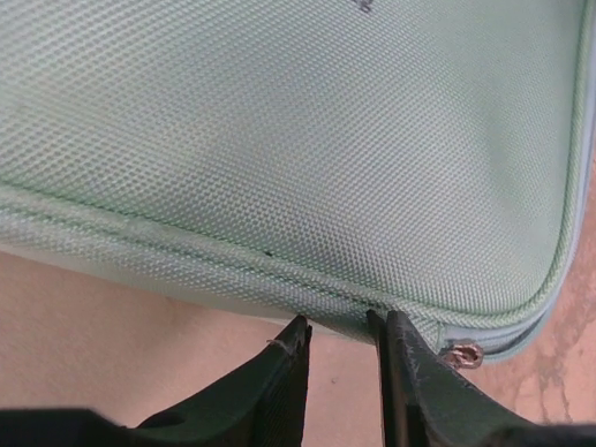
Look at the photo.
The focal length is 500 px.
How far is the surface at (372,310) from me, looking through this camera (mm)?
135 mm.
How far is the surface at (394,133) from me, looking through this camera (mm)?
139 mm.
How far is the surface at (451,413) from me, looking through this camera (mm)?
73 mm.
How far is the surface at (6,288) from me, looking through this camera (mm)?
190 mm.
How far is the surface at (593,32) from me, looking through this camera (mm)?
172 mm.
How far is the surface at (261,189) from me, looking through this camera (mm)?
125 mm.
